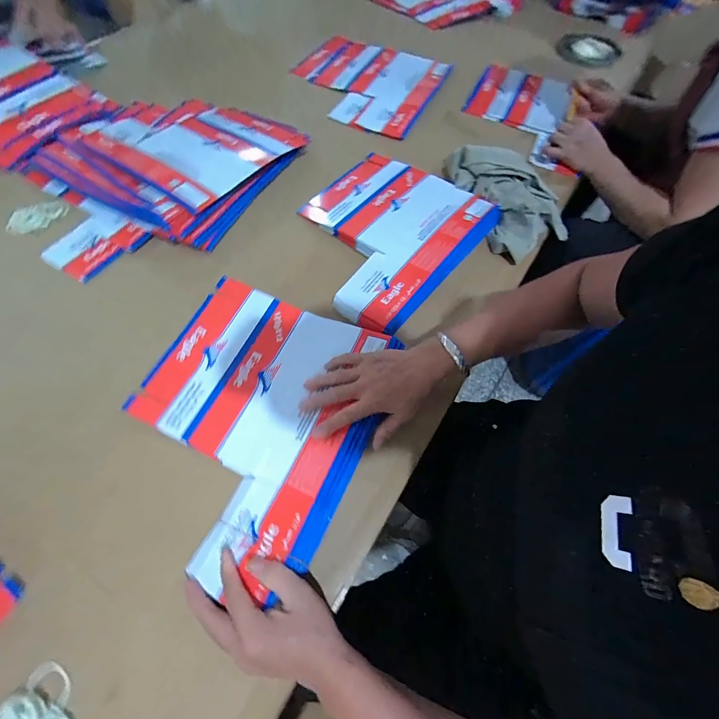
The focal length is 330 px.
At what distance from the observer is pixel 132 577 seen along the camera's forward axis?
37.3 centimetres

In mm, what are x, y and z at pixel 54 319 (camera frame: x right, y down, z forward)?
(-521, -69, 559)

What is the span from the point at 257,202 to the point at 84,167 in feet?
1.116

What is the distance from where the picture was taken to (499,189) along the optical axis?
0.608m

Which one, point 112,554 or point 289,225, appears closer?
point 112,554

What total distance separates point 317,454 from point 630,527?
0.938ft

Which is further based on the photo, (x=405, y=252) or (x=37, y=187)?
(x=37, y=187)

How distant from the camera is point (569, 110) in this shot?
0.746 metres

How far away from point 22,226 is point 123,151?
214 millimetres

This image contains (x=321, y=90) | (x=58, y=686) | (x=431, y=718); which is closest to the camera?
(x=431, y=718)

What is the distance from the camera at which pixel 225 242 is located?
55.7 centimetres

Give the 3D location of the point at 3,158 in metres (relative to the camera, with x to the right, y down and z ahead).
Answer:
(-0.697, -0.392, 0.641)

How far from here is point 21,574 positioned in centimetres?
34.9

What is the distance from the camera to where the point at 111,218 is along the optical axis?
1.894 ft

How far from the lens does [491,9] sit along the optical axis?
1.037 meters

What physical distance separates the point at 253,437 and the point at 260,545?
12.5 centimetres

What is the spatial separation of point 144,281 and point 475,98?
0.905 m

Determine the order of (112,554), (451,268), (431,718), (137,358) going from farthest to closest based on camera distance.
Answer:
(137,358)
(451,268)
(112,554)
(431,718)

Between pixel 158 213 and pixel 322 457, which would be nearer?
pixel 322 457

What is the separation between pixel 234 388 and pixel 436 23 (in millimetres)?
1363

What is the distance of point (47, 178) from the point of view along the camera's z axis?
61.5 centimetres

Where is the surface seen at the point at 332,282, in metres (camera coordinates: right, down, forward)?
(-0.049, -0.138, 0.584)

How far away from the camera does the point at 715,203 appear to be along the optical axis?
21.90 inches
